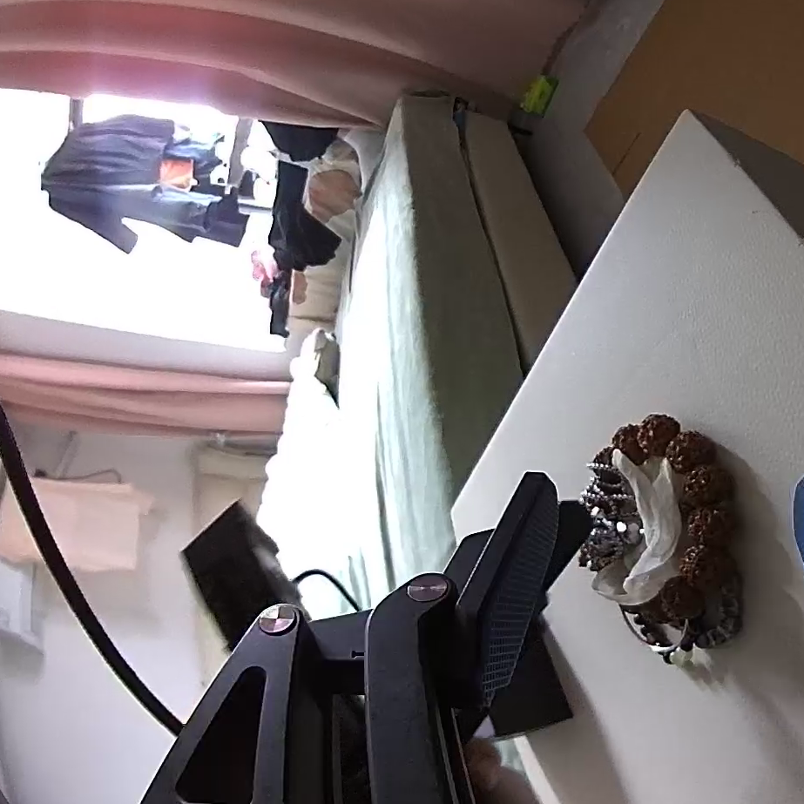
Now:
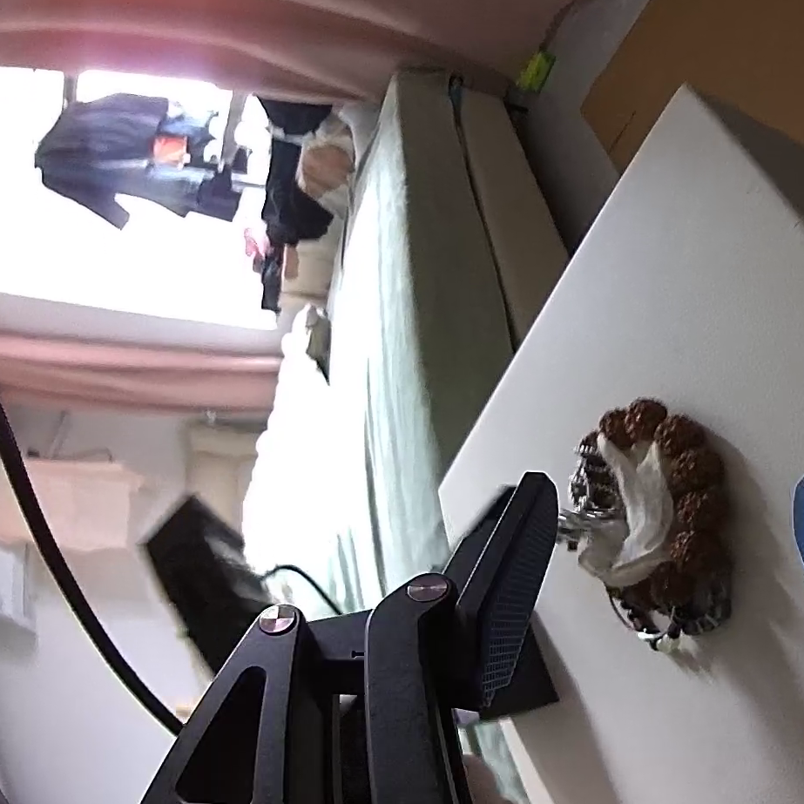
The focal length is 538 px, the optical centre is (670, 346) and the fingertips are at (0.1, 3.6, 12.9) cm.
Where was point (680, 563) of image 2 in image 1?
[691, 576]
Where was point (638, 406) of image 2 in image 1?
[650, 422]
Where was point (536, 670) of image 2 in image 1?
[550, 685]
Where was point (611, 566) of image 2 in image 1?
[625, 579]
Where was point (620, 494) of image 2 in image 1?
[636, 509]
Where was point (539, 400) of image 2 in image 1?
[552, 419]
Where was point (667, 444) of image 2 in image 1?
[679, 460]
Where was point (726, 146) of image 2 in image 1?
[730, 169]
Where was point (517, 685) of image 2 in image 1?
[519, 687]
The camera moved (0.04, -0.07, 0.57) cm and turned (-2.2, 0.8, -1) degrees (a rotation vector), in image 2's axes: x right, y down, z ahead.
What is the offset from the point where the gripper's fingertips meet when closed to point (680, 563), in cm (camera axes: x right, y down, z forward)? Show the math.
In image 1: (691, 576)
Lens distortion: too large to triangulate
Estimated depth ~ 19.6 cm
Right of the camera ~ 0.4 cm
Down from the camera ~ 8.4 cm
Offset = (right, down, depth) - fingertips = (0.4, 8.4, 19.6) - (0.1, 3.6, 12.9) = (0.3, 4.8, 6.7) cm
Is that point where the fingertips would close? no
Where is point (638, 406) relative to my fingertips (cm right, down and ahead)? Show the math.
In image 1: (650, 422)
Lens distortion: small
With the camera's turn undone = (650, 422) rotated by (2.2, -0.8, 1) degrees = (641, 401)
Parallax in y = 401 - 406 = -5 px, too small to triangulate
Estimated depth ~ 22.9 cm
Right of the camera = (x - centre x) * depth / focal length = (638 - 670) * 22.9 / 538 = -1.4 cm
Down from the camera = (y - centre y) * depth / focal length = (406 - 346) * 22.9 / 538 = 2.6 cm
Offset = (right, down, depth) - fingertips = (-1.4, 2.6, 22.9) - (0.1, 3.6, 12.9) = (-1.5, -1.0, 10.0) cm
Is that point where the fingertips would close? no
